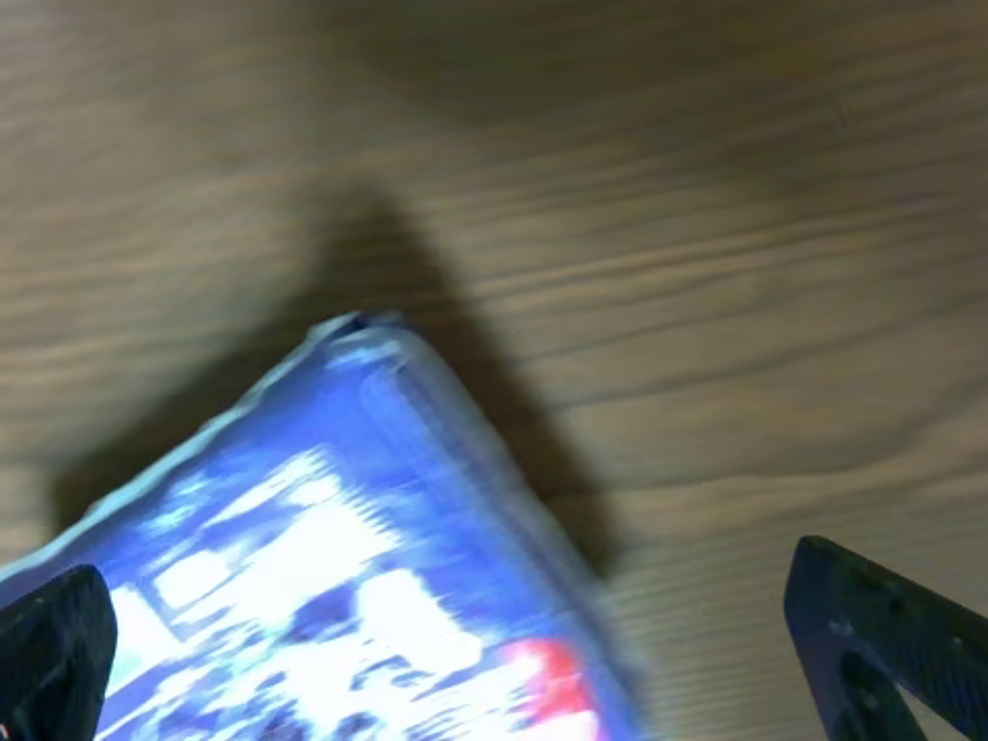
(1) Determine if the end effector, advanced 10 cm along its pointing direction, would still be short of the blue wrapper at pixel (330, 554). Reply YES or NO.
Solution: NO.
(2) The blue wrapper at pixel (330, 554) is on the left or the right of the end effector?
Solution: left
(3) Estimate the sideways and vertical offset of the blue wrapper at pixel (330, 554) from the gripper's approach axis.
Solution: Left: 2.4 cm, then down: 3.3 cm.
